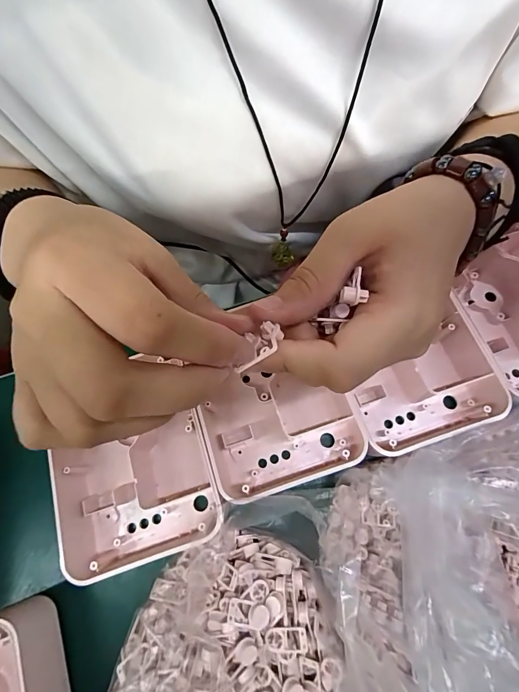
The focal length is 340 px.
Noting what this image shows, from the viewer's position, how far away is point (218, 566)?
0.704 feet

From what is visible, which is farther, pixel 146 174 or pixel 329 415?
pixel 329 415

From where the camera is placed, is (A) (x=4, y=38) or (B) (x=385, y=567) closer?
(A) (x=4, y=38)

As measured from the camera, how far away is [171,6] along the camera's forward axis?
138 millimetres

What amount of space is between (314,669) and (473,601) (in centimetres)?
10.2

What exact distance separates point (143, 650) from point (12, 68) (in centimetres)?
31.1

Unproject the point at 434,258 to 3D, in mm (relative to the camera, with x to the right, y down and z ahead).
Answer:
(66, -33, 128)

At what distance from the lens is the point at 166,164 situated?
0.186m

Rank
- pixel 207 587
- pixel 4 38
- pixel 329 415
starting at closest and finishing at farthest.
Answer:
1. pixel 4 38
2. pixel 207 587
3. pixel 329 415

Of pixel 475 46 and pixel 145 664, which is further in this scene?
pixel 145 664

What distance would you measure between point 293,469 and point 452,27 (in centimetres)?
25.9

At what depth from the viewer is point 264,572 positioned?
210 millimetres

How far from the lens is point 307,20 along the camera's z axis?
148 millimetres

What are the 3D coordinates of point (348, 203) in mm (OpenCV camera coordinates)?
(64, -102, 242)

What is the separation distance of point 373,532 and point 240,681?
106mm

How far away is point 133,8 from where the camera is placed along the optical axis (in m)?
0.136

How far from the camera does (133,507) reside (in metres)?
0.239

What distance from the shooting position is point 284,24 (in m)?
0.148

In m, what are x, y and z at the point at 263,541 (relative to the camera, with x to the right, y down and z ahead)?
(0.003, 0.127, 0.221)

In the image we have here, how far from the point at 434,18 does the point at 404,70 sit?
20 mm

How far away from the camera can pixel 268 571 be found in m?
0.211

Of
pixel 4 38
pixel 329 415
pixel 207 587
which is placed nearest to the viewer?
pixel 4 38
